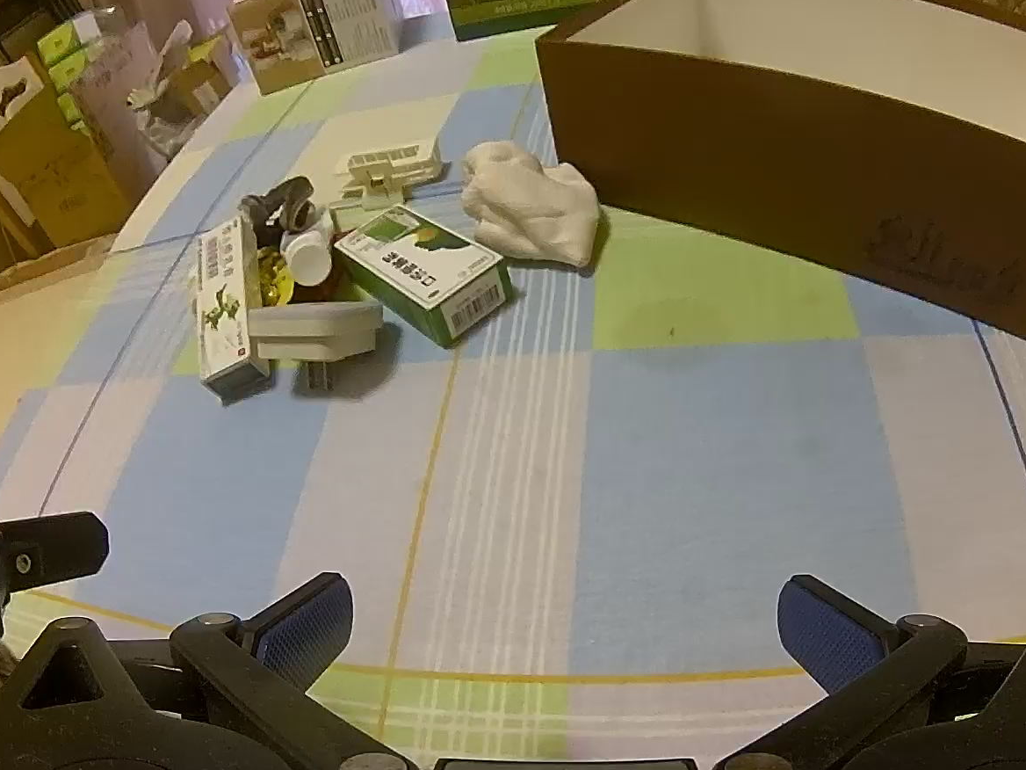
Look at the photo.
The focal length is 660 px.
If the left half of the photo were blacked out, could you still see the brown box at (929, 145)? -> yes
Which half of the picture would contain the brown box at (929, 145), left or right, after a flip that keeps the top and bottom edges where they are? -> left
